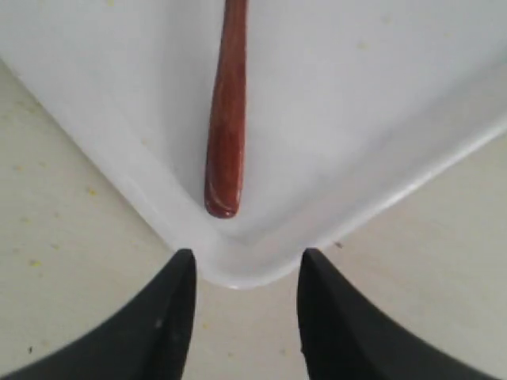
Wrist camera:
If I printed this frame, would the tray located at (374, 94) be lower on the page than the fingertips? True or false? false
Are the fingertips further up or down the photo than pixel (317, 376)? up
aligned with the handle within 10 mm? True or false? false
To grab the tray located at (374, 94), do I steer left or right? right
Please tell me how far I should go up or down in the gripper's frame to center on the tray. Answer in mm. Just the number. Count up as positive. 47
